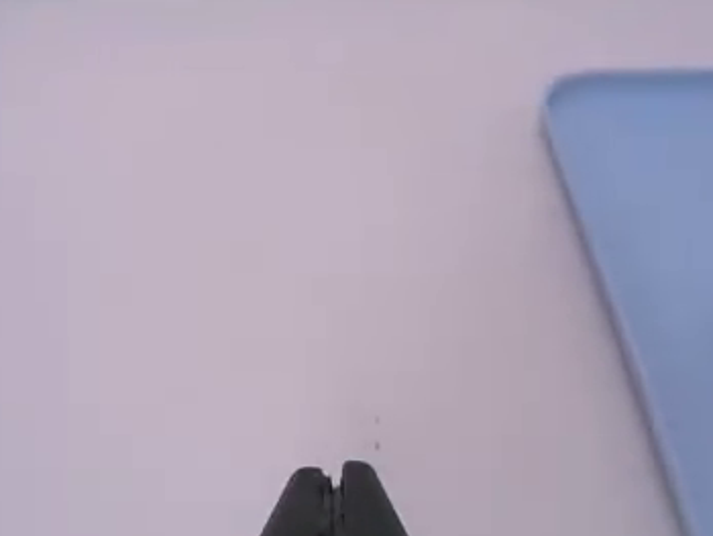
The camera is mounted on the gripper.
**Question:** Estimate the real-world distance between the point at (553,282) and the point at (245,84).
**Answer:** About 7.9 in

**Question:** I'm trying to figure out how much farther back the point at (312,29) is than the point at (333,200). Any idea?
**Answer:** About 4.2 in

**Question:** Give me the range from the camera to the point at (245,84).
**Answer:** About 16.8 in

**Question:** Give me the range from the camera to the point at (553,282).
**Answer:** About 12.9 in

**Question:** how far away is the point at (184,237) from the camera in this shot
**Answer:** About 13.5 in

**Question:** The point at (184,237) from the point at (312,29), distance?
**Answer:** About 7.4 in

